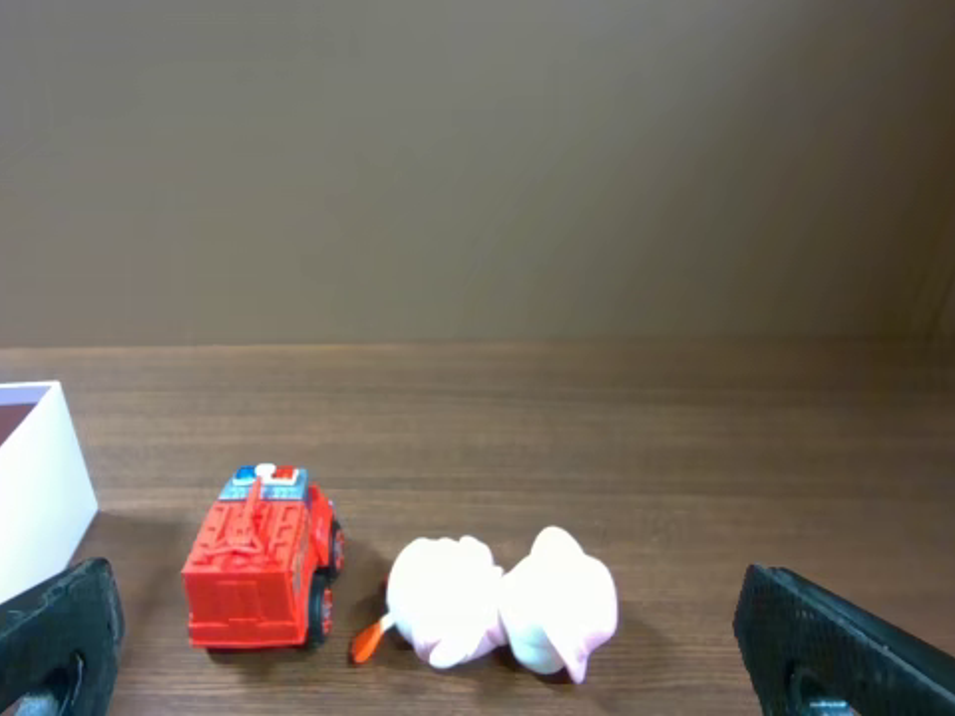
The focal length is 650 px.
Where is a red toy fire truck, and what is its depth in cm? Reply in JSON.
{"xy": [267, 553], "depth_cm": 27.5}
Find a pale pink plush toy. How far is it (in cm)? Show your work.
Position in the image: (466, 607)
Endpoints: (388, 587), (616, 610)
Size in pixels = sqrt((616 - 388)^2 + (610 - 587)^2) = 229 px
Real size: about 10.5 cm
Distance from the camera = focal length * real size / size in pixels = 650 * 10.5 / 229 = 29.8 cm
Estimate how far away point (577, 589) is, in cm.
27.9
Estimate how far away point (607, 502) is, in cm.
41.4
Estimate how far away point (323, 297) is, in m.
0.626
